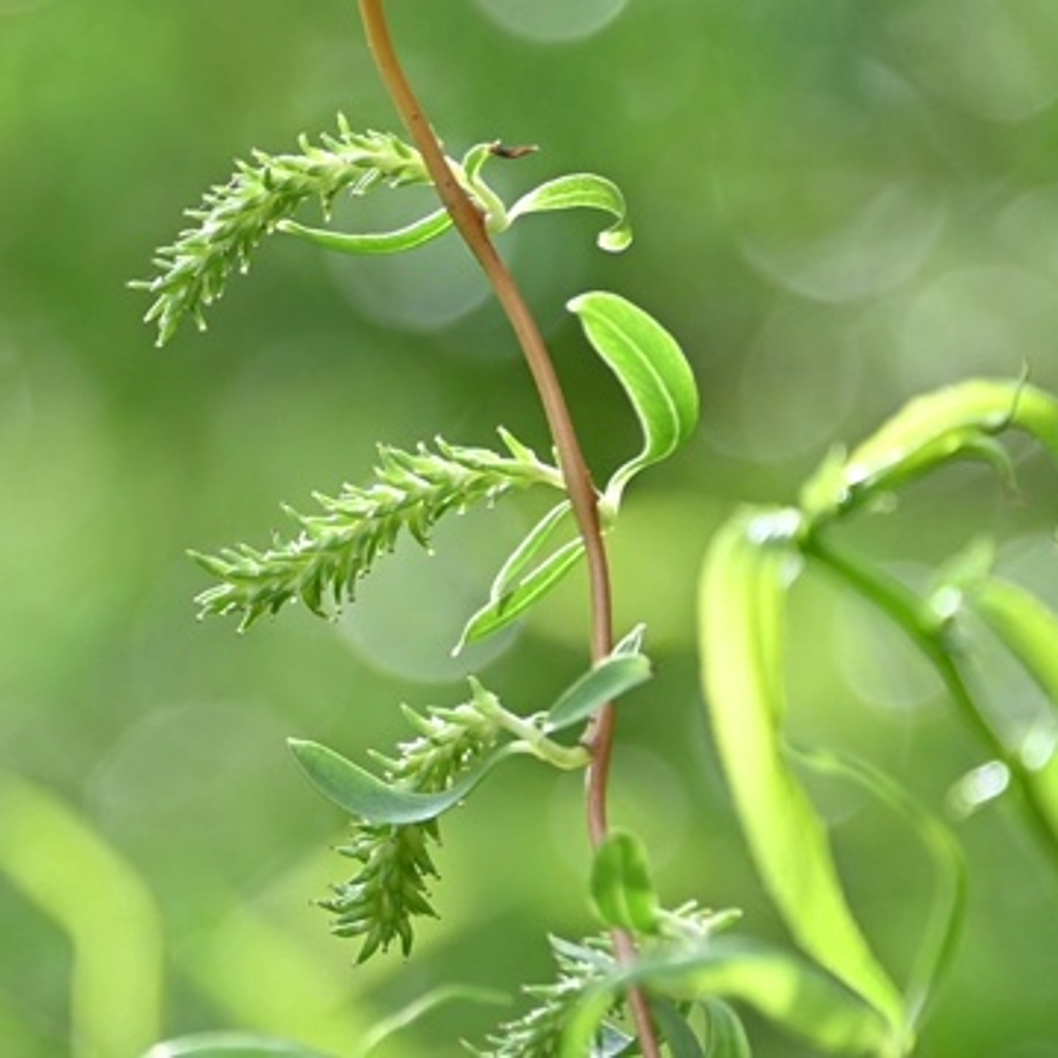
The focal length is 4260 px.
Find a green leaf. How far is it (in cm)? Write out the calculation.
Location: (759, 747)
Opposite edges: (724, 530), (900, 1030)
Apparent size = √((900 − 724)² + (1030 − 530)²) = 530 px
Real size ≈ 3.4 cm
Distance = focal length × real size ÷ apparent size = 4260 × 3.4 ÷ 530 = 27.3 cm
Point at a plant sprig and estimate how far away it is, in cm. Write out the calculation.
Location: (365, 527)
Opposite edges: (201, 606), (524, 448)
Apparent size = √((524 − 201)² + (606 − 448)²) = 360 px
Real size ≈ 2.5 cm
Distance = focal length × real size ÷ apparent size = 4260 × 2.5 ÷ 360 = 29.6 cm
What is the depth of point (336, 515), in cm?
29.4
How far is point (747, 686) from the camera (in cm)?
27.4
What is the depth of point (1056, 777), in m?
0.279
